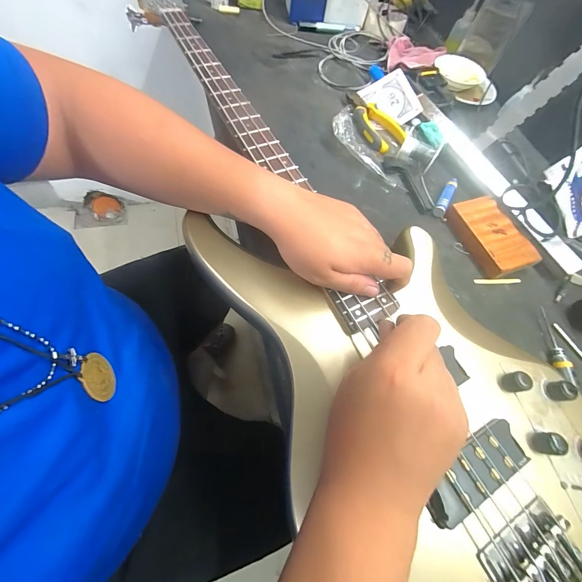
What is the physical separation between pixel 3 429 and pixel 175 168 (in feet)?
0.752

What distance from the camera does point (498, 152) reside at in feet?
1.556

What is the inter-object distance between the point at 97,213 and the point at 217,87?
3.696 ft

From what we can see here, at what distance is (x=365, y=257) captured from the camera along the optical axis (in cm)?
27.6

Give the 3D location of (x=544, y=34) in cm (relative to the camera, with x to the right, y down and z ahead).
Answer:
(45.6, -46.1, 51.2)

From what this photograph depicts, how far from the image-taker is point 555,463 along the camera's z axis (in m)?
0.260

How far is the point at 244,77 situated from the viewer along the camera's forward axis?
1.771ft

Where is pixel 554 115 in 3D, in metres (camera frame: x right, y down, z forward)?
(0.442, -0.296, 0.479)

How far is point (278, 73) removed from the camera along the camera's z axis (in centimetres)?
55.0

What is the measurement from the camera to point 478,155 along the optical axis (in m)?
0.480

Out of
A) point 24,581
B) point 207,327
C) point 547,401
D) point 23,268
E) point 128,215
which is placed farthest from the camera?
point 128,215

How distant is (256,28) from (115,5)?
403 mm

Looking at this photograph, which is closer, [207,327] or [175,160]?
[175,160]

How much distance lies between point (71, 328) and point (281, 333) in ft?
0.591

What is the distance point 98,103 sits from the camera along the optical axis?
0.865 feet

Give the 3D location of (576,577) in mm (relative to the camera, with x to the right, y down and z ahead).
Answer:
(219, 220, 219)

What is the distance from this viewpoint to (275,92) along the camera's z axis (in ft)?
1.728

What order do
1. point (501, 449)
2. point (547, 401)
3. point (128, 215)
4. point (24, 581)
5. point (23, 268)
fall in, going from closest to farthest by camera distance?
1. point (24, 581)
2. point (23, 268)
3. point (501, 449)
4. point (547, 401)
5. point (128, 215)

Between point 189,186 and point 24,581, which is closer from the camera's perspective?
point 24,581

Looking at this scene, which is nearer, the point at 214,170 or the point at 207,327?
the point at 214,170

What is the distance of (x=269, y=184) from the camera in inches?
10.77

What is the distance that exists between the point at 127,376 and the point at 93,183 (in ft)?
3.913

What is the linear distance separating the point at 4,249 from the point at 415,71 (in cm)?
70.1
